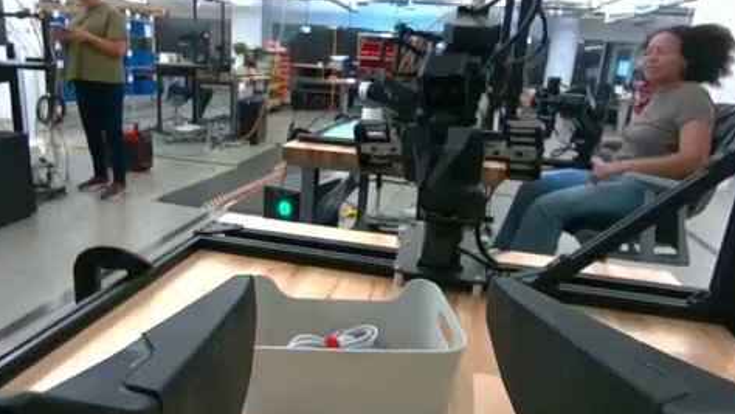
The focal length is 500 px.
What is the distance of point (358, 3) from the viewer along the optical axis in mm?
4945

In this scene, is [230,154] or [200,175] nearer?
[200,175]

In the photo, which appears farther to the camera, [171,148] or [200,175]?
[171,148]

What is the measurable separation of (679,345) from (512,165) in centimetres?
31.8

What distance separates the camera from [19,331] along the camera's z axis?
76.56 inches

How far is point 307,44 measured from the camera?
507.9 centimetres

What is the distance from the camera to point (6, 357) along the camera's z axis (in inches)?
17.51

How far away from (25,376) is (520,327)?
518mm

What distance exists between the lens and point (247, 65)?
17.125ft

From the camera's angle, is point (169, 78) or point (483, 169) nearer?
point (483, 169)

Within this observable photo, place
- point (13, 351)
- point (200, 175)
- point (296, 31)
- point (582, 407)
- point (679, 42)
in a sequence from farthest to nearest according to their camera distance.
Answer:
point (296, 31), point (200, 175), point (679, 42), point (13, 351), point (582, 407)

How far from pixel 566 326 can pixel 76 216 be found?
3.780 m

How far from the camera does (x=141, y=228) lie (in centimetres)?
314.7

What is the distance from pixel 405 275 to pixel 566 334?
627 mm

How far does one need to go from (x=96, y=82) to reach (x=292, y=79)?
7.243ft

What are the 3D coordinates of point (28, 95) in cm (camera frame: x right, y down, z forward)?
(-263.2, -86.8, 373.4)

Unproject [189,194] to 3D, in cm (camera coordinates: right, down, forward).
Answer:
(-140.9, -9.8, 390.0)

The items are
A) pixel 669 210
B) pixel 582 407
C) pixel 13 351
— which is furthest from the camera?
pixel 669 210

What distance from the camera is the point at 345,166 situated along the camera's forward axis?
1.727 m

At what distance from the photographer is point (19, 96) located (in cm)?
361.9

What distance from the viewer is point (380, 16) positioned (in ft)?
16.267

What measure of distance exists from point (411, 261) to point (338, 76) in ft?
14.997

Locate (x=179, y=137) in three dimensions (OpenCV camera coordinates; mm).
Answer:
(-2081, -769, 5426)
